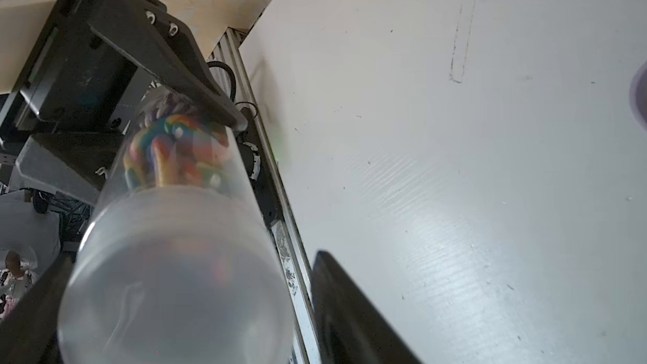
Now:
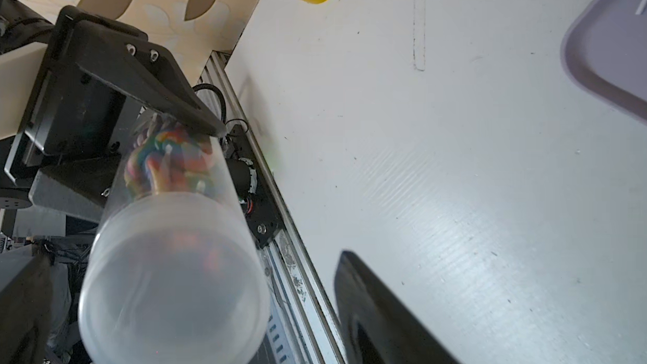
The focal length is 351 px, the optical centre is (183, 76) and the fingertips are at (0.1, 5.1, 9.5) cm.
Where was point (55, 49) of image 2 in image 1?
[65, 5]
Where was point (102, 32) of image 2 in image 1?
out of view
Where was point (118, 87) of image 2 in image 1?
[131, 56]
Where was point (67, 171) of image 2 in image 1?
[62, 142]
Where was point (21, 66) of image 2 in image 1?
[25, 16]
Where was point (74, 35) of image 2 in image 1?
out of view
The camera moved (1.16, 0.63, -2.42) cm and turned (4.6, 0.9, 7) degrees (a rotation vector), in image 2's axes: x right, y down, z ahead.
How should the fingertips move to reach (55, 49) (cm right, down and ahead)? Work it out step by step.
Match in image 1: (65, 5)
Lens distortion: small
Without the rotation = (65, 5) rotated by (-4.6, -0.9, -7) degrees = (54, 49)
Disparity in x = 54 - 55 = -1 px, too small to triangulate
Depth by eye: about 18.4 cm
Right of the camera = (x - centre x) * depth / focal length = (55 - 183) * 18.4 / 351 = -6.7 cm
Down from the camera = (y - centre y) * depth / focal length = (49 - 76) * 18.4 / 351 = -1.4 cm
From the fingertips = (right, down, depth) - fingertips = (-6.7, -1.4, 18.4) - (0.1, 5.1, 9.5) = (-6.8, -6.5, 8.9) cm
Between the fingers? no
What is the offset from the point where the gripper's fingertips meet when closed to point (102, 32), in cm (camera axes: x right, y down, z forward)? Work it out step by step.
Match in image 1: out of view, so can't triangulate
Depth by eye: about 17.6 cm
Right of the camera = (x - centre x) * depth / focal length = (102 - 183) * 17.6 / 351 = -4.1 cm
Down from the camera = (y - centre y) * depth / focal length = (32 - 76) * 17.6 / 351 = -2.2 cm
From the fingertips = (right, down, depth) - fingertips = (-4.1, -2.2, 17.6) - (0.1, 5.1, 9.5) = (-4.2, -7.3, 8.1) cm
Between the fingers? no
